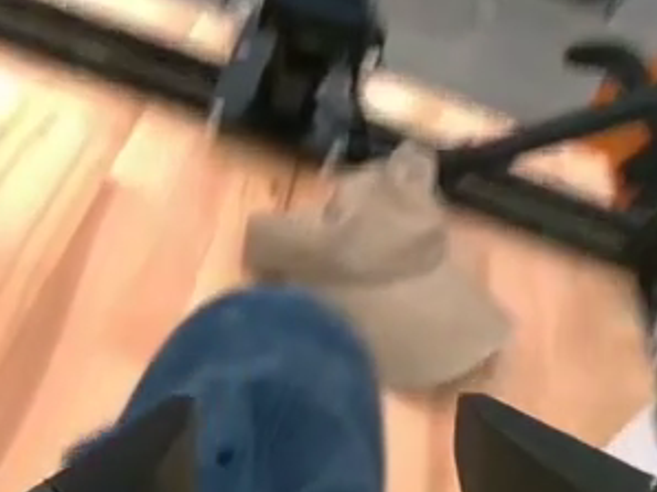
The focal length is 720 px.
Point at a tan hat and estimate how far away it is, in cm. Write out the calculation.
Position in the image: (360, 248)
Endpoints: (333, 196), (426, 386)
Span in pixels = √((426 − 333)² + (386 − 196)²) = 212 px
Actual span ≈ 15.2 cm
Depth = focal length × actual span ÷ span in pixels = 720 × 15.2 ÷ 212 = 51.6 cm
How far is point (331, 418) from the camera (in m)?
0.38
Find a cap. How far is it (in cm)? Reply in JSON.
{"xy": [263, 356], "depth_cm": 39.5}
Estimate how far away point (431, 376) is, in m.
0.51
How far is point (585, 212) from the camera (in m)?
0.69
